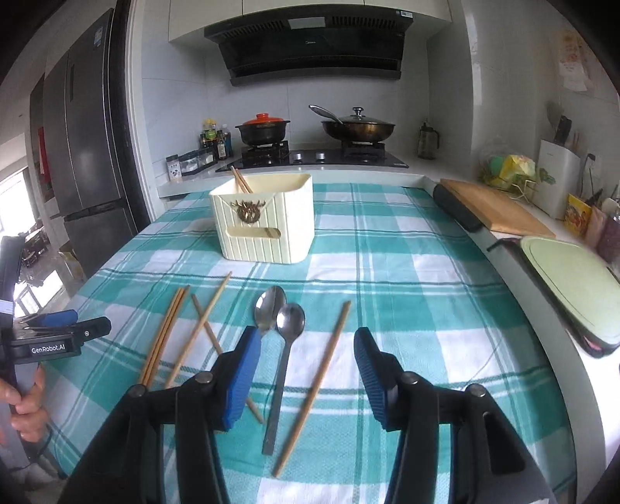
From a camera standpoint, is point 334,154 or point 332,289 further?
point 334,154

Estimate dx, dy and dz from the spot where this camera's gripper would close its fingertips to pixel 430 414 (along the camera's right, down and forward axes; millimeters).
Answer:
(37, 8, -74)

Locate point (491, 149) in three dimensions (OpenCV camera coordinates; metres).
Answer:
(0.686, -0.437, 0.594)

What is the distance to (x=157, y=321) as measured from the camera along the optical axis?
0.299 metres

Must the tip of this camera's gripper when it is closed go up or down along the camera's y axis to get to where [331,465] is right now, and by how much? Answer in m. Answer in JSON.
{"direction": "down", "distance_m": 0.132}

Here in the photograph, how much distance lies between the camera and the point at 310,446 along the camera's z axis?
0.167m

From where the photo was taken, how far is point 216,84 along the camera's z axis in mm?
1013

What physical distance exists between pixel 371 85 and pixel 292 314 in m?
1.290

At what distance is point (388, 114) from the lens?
104.0 cm

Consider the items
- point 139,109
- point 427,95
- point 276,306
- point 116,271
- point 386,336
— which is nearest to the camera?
point 386,336

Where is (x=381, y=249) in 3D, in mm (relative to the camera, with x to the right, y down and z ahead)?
(138, -34, 423)

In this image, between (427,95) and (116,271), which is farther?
(427,95)

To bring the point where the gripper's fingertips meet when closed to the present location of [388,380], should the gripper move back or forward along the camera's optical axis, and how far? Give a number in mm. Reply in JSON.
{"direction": "back", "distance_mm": 55}

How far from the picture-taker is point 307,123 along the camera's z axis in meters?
1.133

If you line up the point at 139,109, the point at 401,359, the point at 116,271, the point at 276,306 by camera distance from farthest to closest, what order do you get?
the point at 139,109 > the point at 116,271 > the point at 276,306 > the point at 401,359

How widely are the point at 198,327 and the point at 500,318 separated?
42.4 cm

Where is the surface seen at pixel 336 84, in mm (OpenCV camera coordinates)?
(165, -978, 986)

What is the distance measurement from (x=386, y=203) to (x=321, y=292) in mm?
403

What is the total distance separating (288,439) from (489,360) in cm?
24.5

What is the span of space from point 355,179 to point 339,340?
616mm

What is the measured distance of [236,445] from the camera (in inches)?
6.54

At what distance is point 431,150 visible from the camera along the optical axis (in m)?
0.991

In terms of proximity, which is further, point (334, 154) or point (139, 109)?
point (334, 154)

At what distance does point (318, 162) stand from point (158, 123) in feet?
2.377

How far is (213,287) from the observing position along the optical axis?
362mm

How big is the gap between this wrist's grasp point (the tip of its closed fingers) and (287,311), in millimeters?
155

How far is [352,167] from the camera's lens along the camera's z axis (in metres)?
0.762
